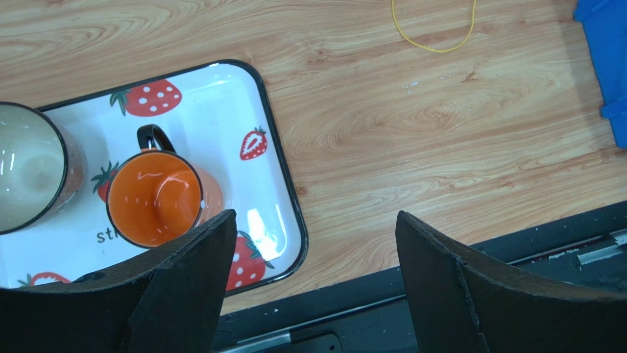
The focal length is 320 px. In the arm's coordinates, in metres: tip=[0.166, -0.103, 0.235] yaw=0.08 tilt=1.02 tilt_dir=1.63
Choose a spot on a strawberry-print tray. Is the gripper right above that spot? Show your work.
Strawberry-print tray: pixel (283, 184)
Spot straight below the gripper: (309, 222)
Offset right in the picture ~ -0.032 m
Offset up in the picture ~ 0.044 m
Picture right, in the arm's axes = (cos(yaw), sin(yaw)) = (cos(0.08), sin(0.08)) = (0.997, 0.080)
Picture up, in the arm's axes = (-sin(yaw), cos(yaw)) = (-0.080, 0.997)
Move = offset right * picture right + offset up * picture up = -0.032 * (0.997, 0.080) + 0.044 * (-0.080, 0.997) = (-0.035, 0.041) m
Goal = tip + move = (0.166, -0.103) + (-0.035, 0.041) = (0.131, -0.062) m
Length of the move = sqrt((-0.035)**2 + 0.041**2) = 0.054 m
Lined up (within 0.02 m)? 0.054 >= 0.02, so no
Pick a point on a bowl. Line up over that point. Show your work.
Bowl: pixel (22, 177)
Spot straight below the gripper: (309, 222)
Offset right in the picture ~ -0.322 m
Offset up in the picture ~ 0.046 m
Picture right, in the arm's axes = (cos(yaw), sin(yaw)) = (cos(0.08), sin(0.08)) = (0.997, 0.080)
Picture up, in the arm's axes = (-sin(yaw), cos(yaw)) = (-0.080, 0.997)
Move = offset right * picture right + offset up * picture up = -0.322 * (0.997, 0.080) + 0.046 * (-0.080, 0.997) = (-0.325, 0.020) m
Goal = tip + move = (0.166, -0.103) + (-0.325, 0.020) = (-0.159, -0.083) m
Length of the move = sqrt((-0.325)**2 + 0.020**2) = 0.326 m
Lined up before moving (within 0.02 m)? 0.326 >= 0.02, so no
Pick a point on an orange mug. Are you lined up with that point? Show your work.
Orange mug: pixel (154, 199)
Spot straight below the gripper: (309, 222)
Offset right in the picture ~ -0.177 m
Offset up in the picture ~ 0.024 m
Picture right, in the arm's axes = (cos(yaw), sin(yaw)) = (cos(0.08), sin(0.08)) = (0.997, 0.080)
Picture up, in the arm's axes = (-sin(yaw), cos(yaw)) = (-0.080, 0.997)
Move = offset right * picture right + offset up * picture up = -0.177 * (0.997, 0.080) + 0.024 * (-0.080, 0.997) = (-0.178, 0.010) m
Goal = tip + move = (0.166, -0.103) + (-0.178, 0.010) = (-0.012, -0.093) m
Length of the move = sqrt((-0.178)**2 + 0.010**2) = 0.178 m
Lined up (within 0.02 m)? 0.178 >= 0.02, so no
